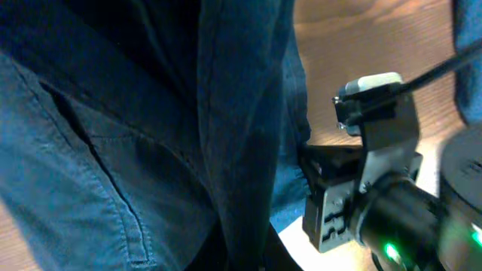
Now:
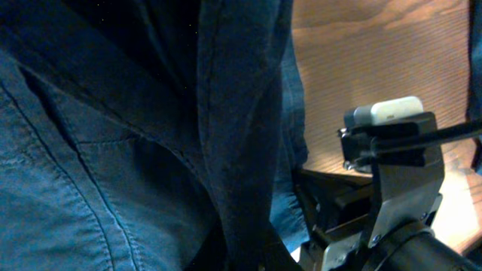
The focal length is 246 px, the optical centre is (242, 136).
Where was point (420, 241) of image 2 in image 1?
[402, 188]
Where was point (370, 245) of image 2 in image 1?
[361, 190]
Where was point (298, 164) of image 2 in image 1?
[302, 141]
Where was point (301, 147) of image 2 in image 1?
[305, 125]
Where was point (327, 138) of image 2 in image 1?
[328, 119]
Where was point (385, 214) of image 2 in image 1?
[371, 163]
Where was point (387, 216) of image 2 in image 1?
[373, 165]
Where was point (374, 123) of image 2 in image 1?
[360, 90]
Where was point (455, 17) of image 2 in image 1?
[438, 11]
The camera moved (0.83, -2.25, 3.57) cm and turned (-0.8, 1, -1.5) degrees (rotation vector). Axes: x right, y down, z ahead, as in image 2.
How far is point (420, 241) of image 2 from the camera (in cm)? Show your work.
Same point in image 1: (402, 188)
Lens distortion: small
With the camera's turn undone = (402, 188) rotated by (0.8, -1, 1.5) degrees = (394, 188)
Disparity in y = 188 - 241 = -53 px
Pixels from centre = 188 - 136 = 52 px
Depth = (focal length × move down - pixels from centre × move ahead) / disparity = (246 × (-2.25) - 52 × 3.57) / (-53) = (-553.5 - 185.64) / (-53) = -739.14 / (-53) = 13.9 cm
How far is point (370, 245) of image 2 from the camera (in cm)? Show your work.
Same point in image 1: (361, 190)
Lens distortion: small
With the camera's turn undone = (361, 190) rotated by (0.8, -1, 1.5) degrees = (354, 189)
Disparity in y = 189 - 245 = -56 px
Pixels from centre = 189 - 136 = 53 px
Depth = (focal length × move down - pixels from centre × move ahead) / disparity = (246 × (-2.25) - 53 × 3.57) / (-56) = (-553.5 - 189.21) / (-56) = -742.71 / (-56) = 13.3 cm
